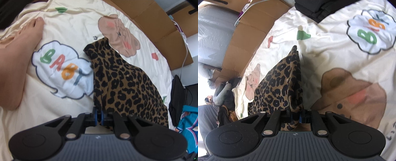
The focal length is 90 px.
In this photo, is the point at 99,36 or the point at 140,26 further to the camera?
the point at 140,26

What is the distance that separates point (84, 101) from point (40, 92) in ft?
0.338

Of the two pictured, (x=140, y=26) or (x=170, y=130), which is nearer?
(x=170, y=130)

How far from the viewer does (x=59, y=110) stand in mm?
179

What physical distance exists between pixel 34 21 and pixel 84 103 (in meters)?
0.281

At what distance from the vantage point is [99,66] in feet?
0.697

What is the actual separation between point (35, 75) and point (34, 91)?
0.123ft

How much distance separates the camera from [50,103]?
0.566ft

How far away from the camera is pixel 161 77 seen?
399 millimetres

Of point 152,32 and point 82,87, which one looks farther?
point 152,32

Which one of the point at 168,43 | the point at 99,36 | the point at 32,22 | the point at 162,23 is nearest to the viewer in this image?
the point at 32,22

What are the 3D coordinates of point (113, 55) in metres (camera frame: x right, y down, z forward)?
(0.044, -0.093, 0.254)

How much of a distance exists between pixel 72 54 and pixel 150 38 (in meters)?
0.544

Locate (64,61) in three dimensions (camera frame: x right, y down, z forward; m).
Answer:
(-0.079, -0.062, 0.202)

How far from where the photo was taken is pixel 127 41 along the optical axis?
32.5cm

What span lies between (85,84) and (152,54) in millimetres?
412

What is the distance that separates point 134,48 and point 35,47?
1.164 feet

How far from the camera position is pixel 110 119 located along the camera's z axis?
0.311 ft

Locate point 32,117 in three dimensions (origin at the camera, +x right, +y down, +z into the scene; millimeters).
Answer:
(-139, 64, 151)

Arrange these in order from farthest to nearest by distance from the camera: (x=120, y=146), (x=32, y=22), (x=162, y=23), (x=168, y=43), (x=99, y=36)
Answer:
(x=168, y=43)
(x=162, y=23)
(x=99, y=36)
(x=32, y=22)
(x=120, y=146)

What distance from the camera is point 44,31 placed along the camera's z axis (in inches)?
7.54

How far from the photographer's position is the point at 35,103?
6.31 inches

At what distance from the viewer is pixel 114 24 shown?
0.308 meters
